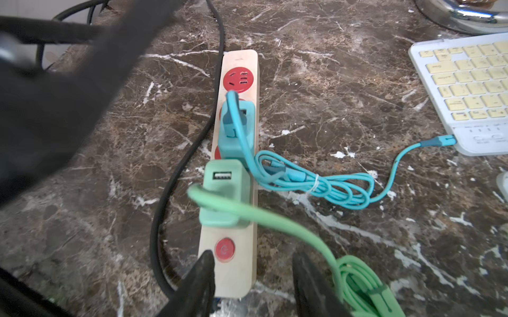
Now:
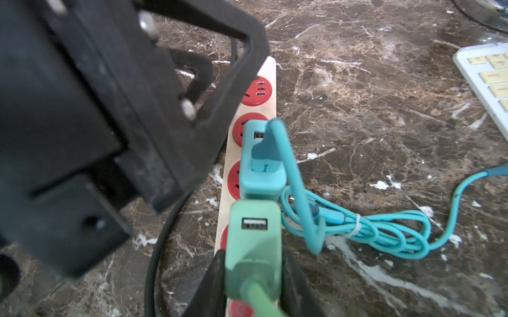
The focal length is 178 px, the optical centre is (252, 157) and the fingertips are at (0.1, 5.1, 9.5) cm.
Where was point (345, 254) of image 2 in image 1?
[306, 207]
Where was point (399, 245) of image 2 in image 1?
[347, 199]
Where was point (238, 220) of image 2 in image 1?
[210, 174]
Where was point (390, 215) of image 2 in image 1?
[343, 176]
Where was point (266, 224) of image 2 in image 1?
[231, 175]
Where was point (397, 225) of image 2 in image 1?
[347, 183]
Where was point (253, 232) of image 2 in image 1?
[220, 181]
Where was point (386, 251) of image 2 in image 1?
[337, 203]
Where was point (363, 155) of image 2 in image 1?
[327, 132]
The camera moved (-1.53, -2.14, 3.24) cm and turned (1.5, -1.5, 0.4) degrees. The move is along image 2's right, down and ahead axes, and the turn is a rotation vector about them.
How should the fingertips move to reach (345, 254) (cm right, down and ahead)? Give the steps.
In image 1: (306, 207)
Lens distortion: small
With the camera's turn undone = (306, 207) rotated by (-1.5, 1.5, -0.4) degrees = (312, 212)
Parallax in y = 212 - 254 = -42 px
Pixels from centre = 212 - 157 = 55 px
Depth = (focal length * move down - pixels from centre * move ahead) / parallax = (178 * (-2.14) - 55 * 3.24) / (-42) = (-380.92 - 178.2) / (-42) = -559.12 / (-42) = 13.3 cm
Right of the camera ~ 7.0 cm
Down from the camera ~ 6.8 cm
Offset = (right, down, depth) - fingertips = (7.0, 6.8, 13.3) - (0.1, 5.1, 9.5) = (6.9, 1.7, 3.8) cm
Is that point where the fingertips would close? no
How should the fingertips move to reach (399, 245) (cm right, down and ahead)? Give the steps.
In image 1: (347, 199)
Lens distortion: small
With the camera's turn undone = (347, 199) rotated by (-1.5, 1.5, -0.4) degrees = (354, 204)
Parallax in x = 354 - 399 = -45 px
Pixels from centre = 354 - 252 = 102 px
Depth = (focal length * move right - pixels from centre * move ahead) / parallax = (178 * (-1.53) - 102 * 3.24) / (-45) = (-272.34 - 330.48) / (-45) = -602.82 / (-45) = 13.4 cm
Right of the camera ~ 11.1 cm
Down from the camera ~ 6.2 cm
Offset = (right, down, depth) - fingertips = (11.1, 6.2, 13.4) - (0.1, 5.1, 9.5) = (11.0, 1.1, 3.9) cm
Is that point where the fingertips would close? no
